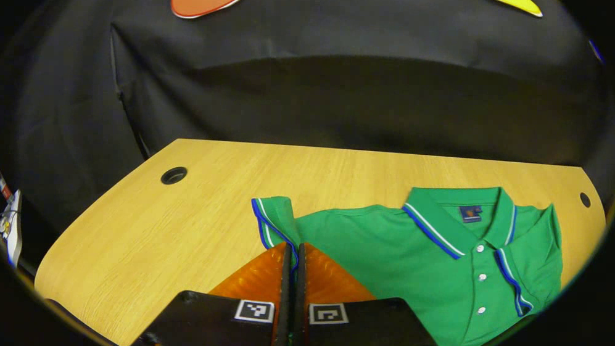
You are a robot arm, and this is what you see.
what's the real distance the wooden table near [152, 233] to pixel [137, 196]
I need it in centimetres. 13.2 centimetres
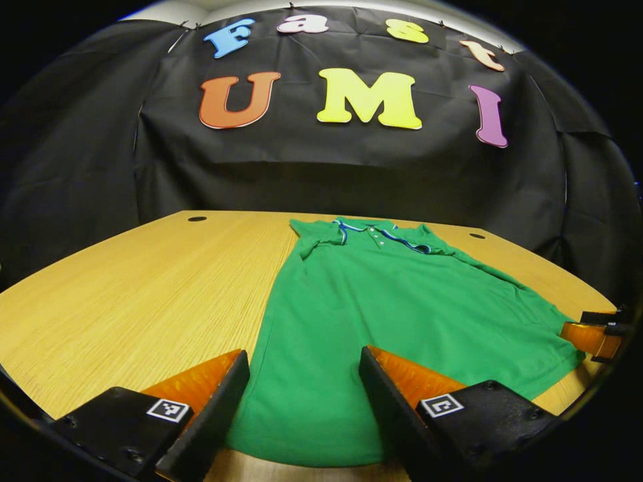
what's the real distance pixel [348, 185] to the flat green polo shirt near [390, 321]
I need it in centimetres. 54.3 centimetres
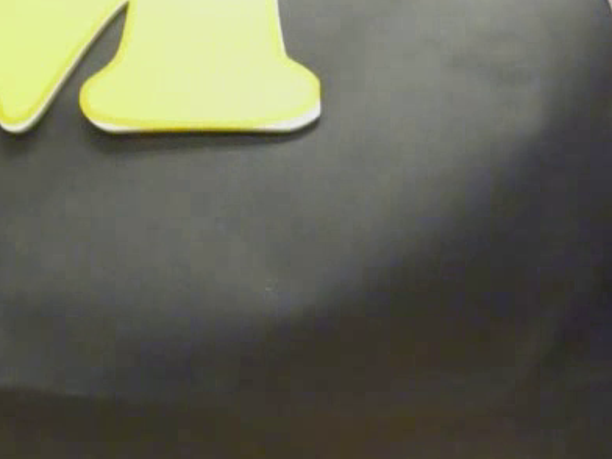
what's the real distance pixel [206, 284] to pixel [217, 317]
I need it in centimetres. 2.1 centimetres
